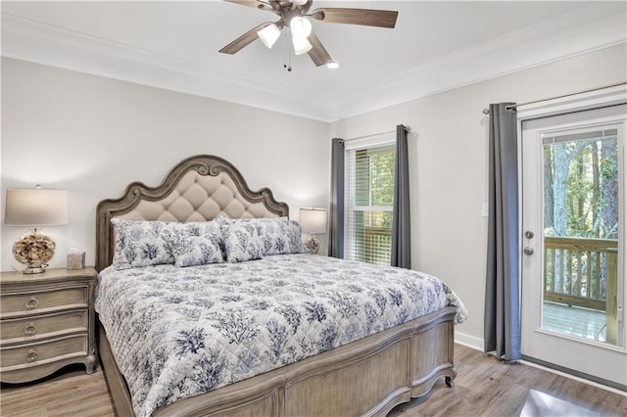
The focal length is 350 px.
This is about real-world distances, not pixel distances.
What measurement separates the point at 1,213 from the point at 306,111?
330 centimetres

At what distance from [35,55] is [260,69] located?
192 cm

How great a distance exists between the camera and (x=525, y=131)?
298cm

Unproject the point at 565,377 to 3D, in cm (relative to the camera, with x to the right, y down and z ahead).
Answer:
(193, 129, 266)

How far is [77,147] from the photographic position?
3.05 m

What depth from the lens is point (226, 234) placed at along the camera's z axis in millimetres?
3195

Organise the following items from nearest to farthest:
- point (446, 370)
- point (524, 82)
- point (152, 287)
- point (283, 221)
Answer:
1. point (152, 287)
2. point (446, 370)
3. point (524, 82)
4. point (283, 221)

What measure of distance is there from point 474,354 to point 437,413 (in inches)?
43.8

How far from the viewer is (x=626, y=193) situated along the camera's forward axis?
2465mm

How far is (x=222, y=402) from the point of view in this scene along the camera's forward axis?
4.50 feet

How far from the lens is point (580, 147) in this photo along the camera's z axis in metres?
2.72

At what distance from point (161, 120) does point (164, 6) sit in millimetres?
1209

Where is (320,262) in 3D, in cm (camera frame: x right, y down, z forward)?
(6, 48, 304)

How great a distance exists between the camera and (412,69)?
3.62 meters

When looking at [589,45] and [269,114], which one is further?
[269,114]

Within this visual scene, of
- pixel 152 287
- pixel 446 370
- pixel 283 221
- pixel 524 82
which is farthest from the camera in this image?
pixel 283 221

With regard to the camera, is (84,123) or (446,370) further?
(84,123)

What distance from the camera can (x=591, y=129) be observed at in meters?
2.65

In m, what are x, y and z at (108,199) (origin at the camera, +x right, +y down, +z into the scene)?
(-1.88, -0.09, 3.18)

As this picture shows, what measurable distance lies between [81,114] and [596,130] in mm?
4217

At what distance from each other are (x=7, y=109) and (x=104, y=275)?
1.55 meters

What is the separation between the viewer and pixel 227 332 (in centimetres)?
147

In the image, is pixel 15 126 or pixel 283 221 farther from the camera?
pixel 283 221
